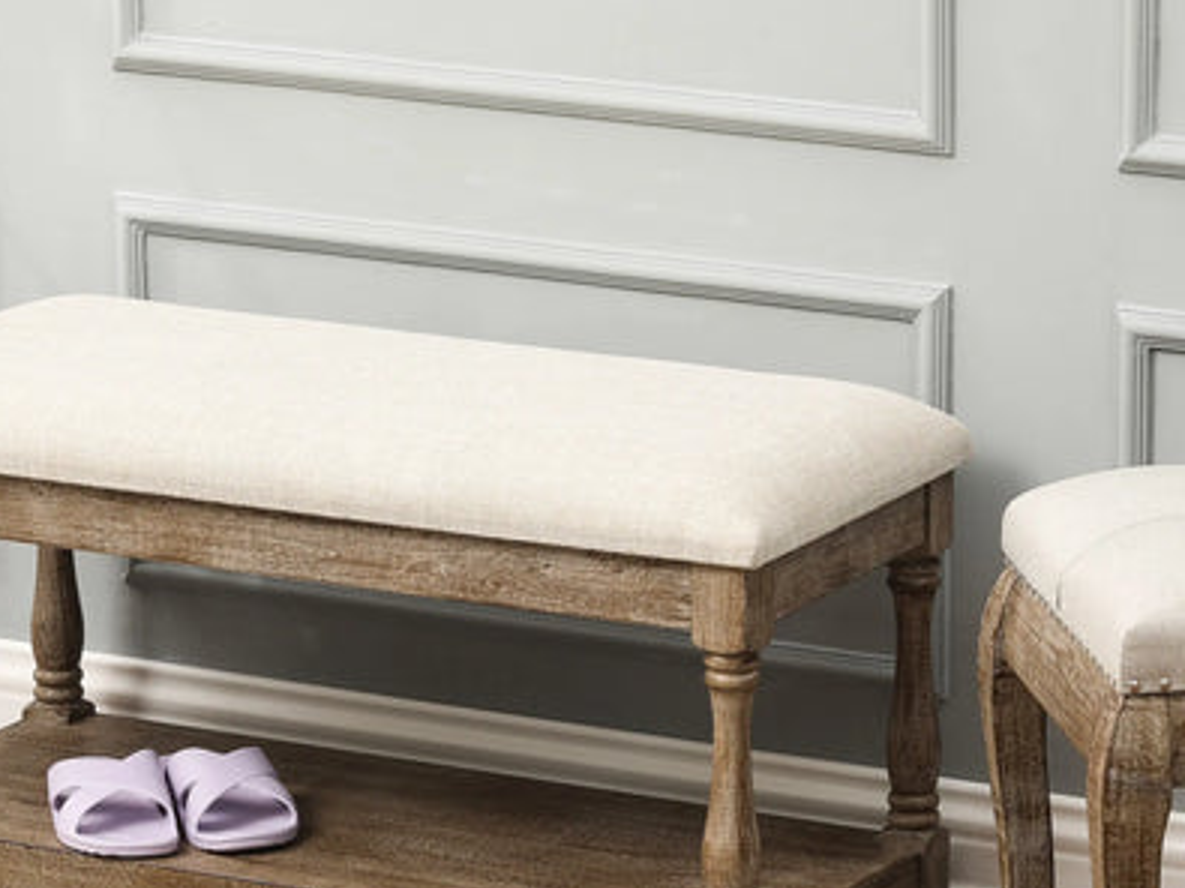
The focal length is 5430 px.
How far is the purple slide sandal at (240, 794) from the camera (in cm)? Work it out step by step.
Opposite edges: (173, 799), (294, 799)
Physical span ≈ 11.8 cm
Span in pixels = 294 − 173 = 121 px
Distance = focal length × physical span ÷ span in pixels = 5430 × 11.8 ÷ 121 = 529.5 cm
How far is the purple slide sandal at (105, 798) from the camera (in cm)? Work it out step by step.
Opposite edges: (48, 806), (174, 806)
Physical span ≈ 12.3 cm
Span in pixels = 174 − 48 = 126 px
Distance = focal length × physical span ÷ span in pixels = 5430 × 12.3 ÷ 126 = 530.1 cm
